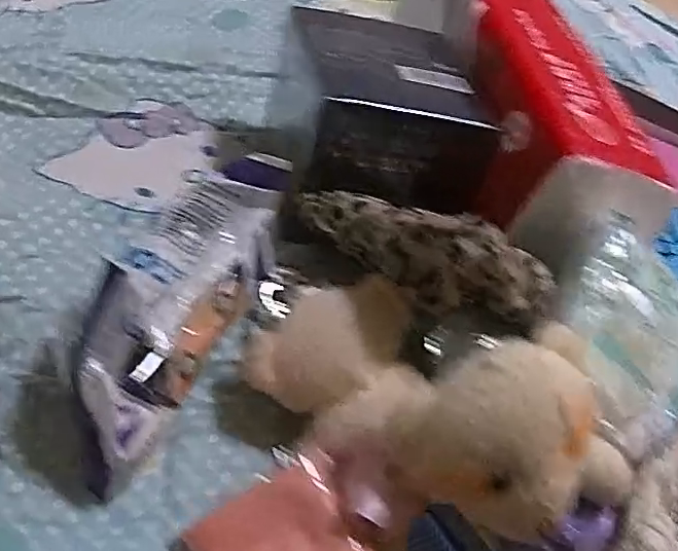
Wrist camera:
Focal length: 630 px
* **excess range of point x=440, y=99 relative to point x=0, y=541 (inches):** 3.6
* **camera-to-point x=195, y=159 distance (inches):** 10.3
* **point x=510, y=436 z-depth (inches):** 6.0
